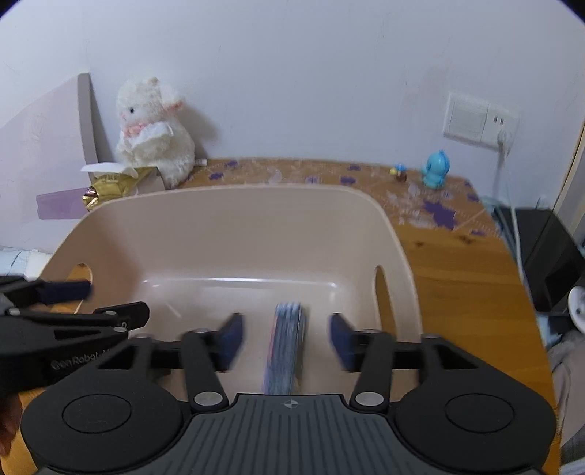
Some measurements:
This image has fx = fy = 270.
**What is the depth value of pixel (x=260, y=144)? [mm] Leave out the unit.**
523

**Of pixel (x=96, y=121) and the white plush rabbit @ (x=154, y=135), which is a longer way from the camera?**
pixel (x=96, y=121)

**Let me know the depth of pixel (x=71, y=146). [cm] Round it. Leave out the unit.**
46

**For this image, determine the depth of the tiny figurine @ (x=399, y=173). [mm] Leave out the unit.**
456

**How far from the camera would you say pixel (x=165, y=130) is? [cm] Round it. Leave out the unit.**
41

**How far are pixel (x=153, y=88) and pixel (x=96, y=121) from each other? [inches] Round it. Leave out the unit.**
11

